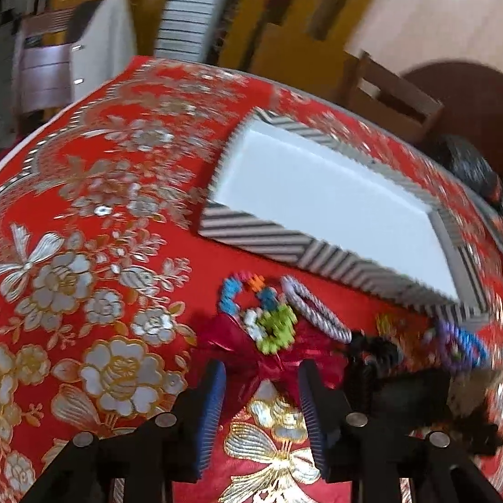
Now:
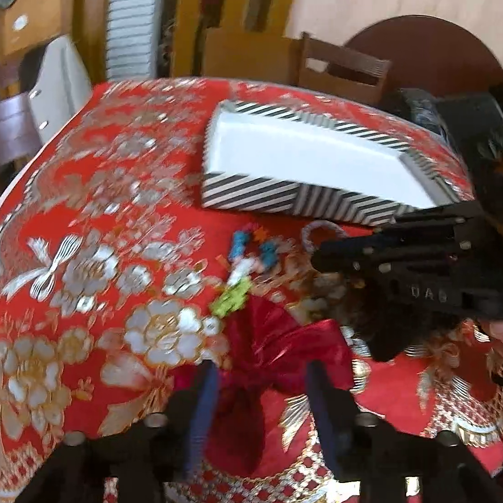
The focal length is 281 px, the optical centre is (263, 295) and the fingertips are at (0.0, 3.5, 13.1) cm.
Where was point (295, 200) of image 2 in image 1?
[302, 253]
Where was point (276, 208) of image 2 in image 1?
[280, 256]
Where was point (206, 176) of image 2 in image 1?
[209, 205]
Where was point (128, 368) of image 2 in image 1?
[79, 407]
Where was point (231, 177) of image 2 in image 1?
[235, 213]
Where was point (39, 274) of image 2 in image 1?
[13, 270]
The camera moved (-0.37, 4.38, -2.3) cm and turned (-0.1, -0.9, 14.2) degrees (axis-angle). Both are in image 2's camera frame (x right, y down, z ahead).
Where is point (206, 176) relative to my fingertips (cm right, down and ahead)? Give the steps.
In image 1: (209, 205)
Lens distortion: too large to triangulate
Estimated depth ≈ 20.7 cm
Right of the camera ≈ -4.5 cm
Down from the camera ≈ -9.5 cm
From the fingertips = (right, down, depth) − fingertips = (-4.5, -9.5, 20.7) − (0.0, 3.5, 13.1) = (-4.5, -13.0, 7.6) cm
Between the fingers? no
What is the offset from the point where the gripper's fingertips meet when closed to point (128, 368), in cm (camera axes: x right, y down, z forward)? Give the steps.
In image 1: (79, 407)
Lens distortion: too large to triangulate
Estimated depth ≈ 15.2 cm
Right of the camera ≈ -8.2 cm
Down from the camera ≈ 4.5 cm
From the fingertips = (right, down, depth) − fingertips = (-8.2, 4.5, 15.2) − (0.0, 3.5, 13.1) = (-8.2, 1.0, 2.1) cm
Between the fingers? no
